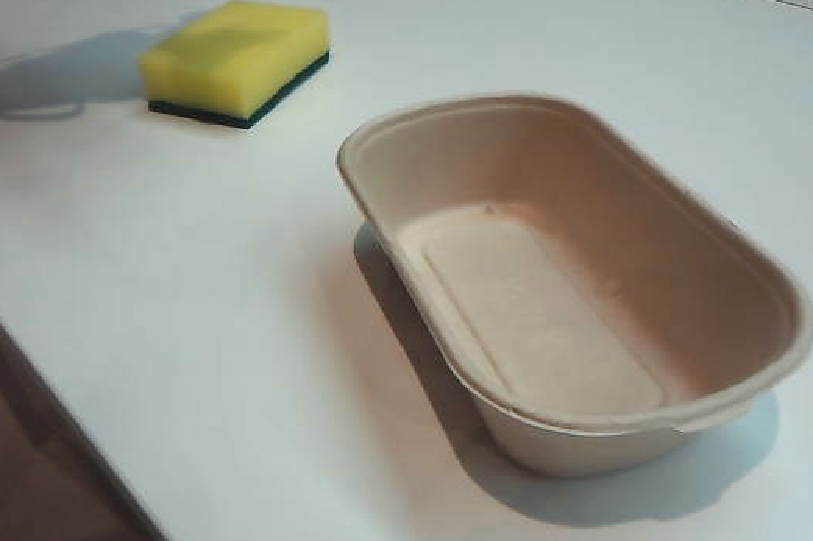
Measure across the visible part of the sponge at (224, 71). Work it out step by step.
True span ≈ 11.8 cm
Endpoints: (157, 110), (325, 15)
Span in the image = √((325 − 157)² + (110 − 15)²) = 193 px
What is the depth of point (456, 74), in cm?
44.6
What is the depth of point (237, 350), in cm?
26.9
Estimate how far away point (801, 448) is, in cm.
22.8
